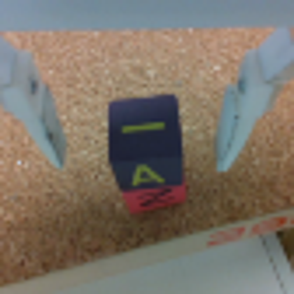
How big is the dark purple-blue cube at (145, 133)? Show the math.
Real size ≈ 4.4 cm
Edge pixels: (145, 99), (145, 187)
Size in pixels = 187 − 99 = 88 px
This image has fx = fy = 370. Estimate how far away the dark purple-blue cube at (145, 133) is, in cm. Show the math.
Depth = focal length × real size ÷ size in pixels = 370 × 4.4 ÷ 88 = 18.5 cm
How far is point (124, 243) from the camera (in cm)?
21.1
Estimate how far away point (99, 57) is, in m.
0.282
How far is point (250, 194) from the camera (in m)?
0.220
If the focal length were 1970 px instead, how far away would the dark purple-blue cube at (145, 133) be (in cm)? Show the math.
Depth = focal length × real size ÷ size in pixels = 1970 × 4.4 ÷ 88 = 98.5 cm
